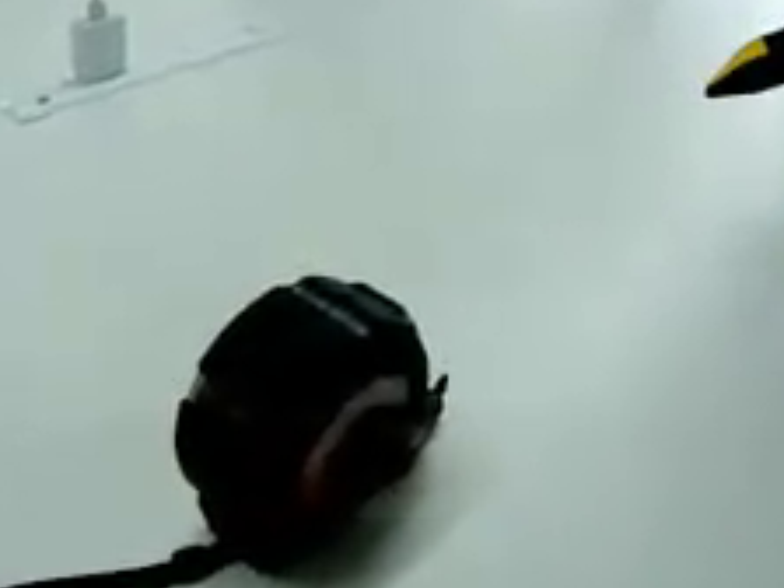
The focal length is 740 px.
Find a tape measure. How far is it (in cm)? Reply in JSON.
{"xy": [306, 418], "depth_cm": 20.2}
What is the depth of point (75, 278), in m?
0.357
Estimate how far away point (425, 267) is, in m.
0.385
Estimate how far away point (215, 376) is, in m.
0.210
